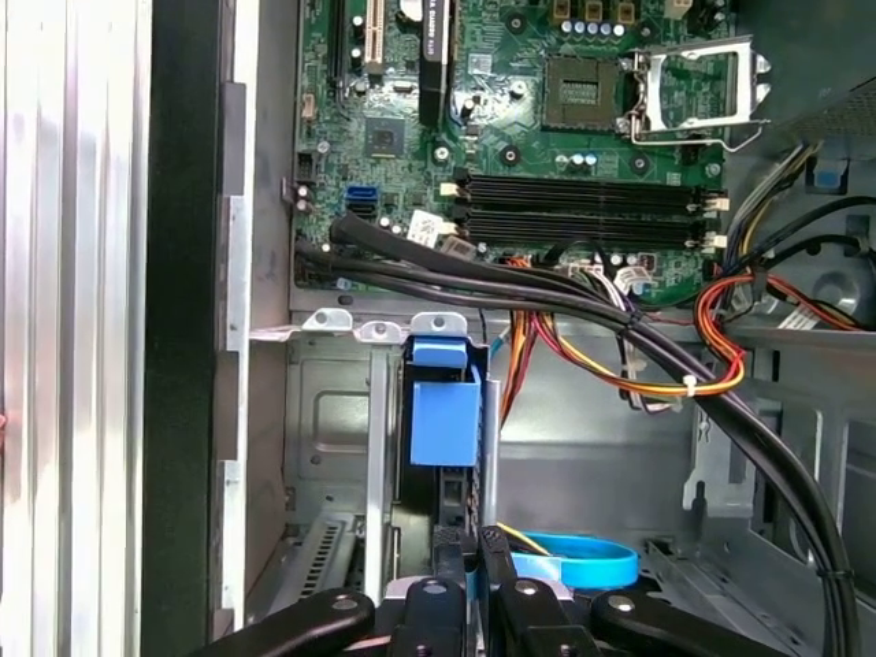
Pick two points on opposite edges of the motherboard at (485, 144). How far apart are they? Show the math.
True size ≈ 24.5 cm
Opposite edges: (297, 139), (723, 152)
Size in the image = sqrt((723 - 297)^2 + (152 - 139)^2) = 426 px
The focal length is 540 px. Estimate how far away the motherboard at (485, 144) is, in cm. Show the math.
Depth = focal length * true size / size in the image = 540 * 24.5 / 426 = 31.1 cm
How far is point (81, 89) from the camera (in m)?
0.313
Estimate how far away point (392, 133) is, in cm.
30.2
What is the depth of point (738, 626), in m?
0.244
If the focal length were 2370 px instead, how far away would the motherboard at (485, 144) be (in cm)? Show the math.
Depth = focal length * true size / size in the image = 2370 * 24.5 / 426 = 136.3 cm
